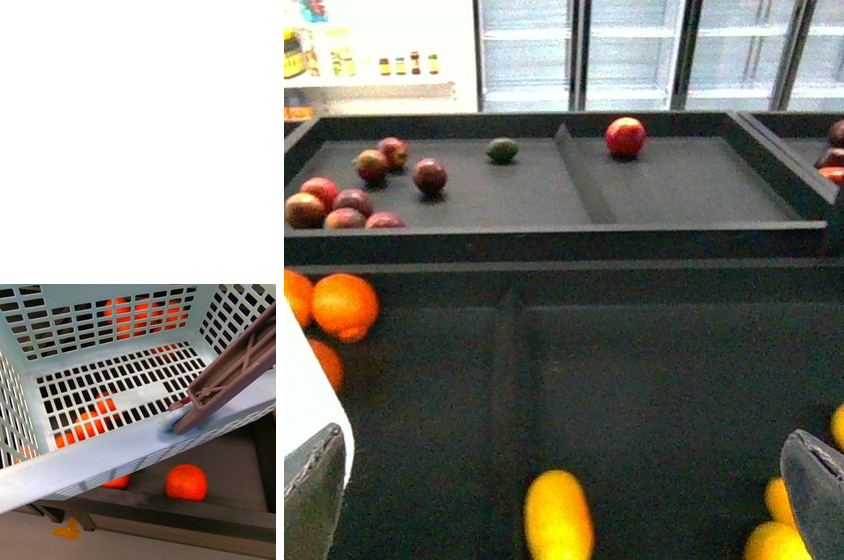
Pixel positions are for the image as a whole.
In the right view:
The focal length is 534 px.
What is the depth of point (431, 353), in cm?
71.0
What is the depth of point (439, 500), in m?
0.530
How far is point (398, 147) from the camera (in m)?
1.122
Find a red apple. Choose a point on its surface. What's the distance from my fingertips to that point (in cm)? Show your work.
Where the fingertips would meet: at (561, 446), depth ≈ 10.0 cm
Red apple: at (625, 134), depth ≈ 114.0 cm
Ahead = object depth - fingertip depth = 114.0 - 10.0 = 104.0 cm
Right of the fingertips ≈ 22.0 cm
Down from the fingertips ≈ -43.7 cm
Straight-line distance = √(ahead² + right² + down²) = √(104.0² + 22.0² + (-43.7)²) = 114.9 cm
